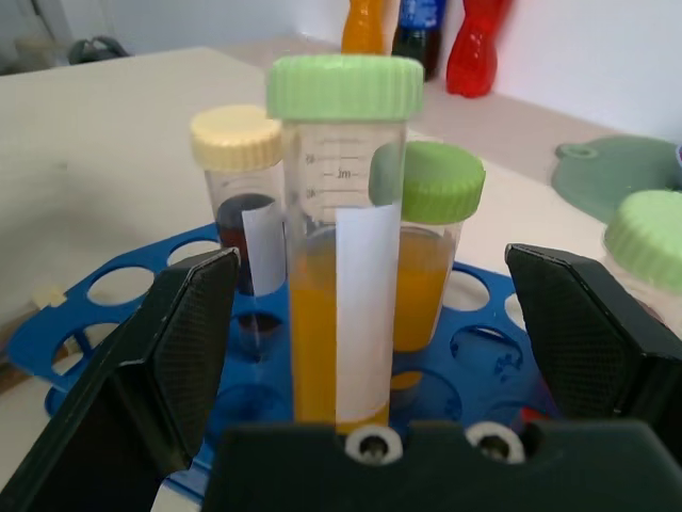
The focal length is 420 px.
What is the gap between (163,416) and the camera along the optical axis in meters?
0.06

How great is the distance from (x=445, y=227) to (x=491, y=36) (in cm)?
49.4

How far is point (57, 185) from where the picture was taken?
0.33 meters

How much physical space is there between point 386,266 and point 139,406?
54mm

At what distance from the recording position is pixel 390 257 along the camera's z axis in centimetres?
9.3

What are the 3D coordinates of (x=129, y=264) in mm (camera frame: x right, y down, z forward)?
(-98, 4, 195)

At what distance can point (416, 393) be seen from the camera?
0.15m

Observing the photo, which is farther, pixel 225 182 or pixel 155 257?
pixel 155 257

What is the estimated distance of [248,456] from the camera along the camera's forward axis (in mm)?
50

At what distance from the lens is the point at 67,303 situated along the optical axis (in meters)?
0.17

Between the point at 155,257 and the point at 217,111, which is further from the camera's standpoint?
the point at 155,257

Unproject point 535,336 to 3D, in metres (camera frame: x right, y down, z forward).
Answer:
(0.042, 0.018, 0.090)

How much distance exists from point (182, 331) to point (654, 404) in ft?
0.24

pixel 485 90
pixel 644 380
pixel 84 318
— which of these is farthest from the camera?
pixel 485 90

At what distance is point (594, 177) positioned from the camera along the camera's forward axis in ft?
1.24

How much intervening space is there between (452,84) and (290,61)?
0.53 meters

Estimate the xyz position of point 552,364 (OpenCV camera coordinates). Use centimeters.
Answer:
(4.2, 2.2, 8.2)

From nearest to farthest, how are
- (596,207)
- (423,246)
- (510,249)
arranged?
(510,249) < (423,246) < (596,207)

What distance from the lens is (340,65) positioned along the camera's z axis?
0.07 meters

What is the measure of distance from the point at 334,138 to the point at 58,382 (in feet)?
0.44

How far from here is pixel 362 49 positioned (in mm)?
630
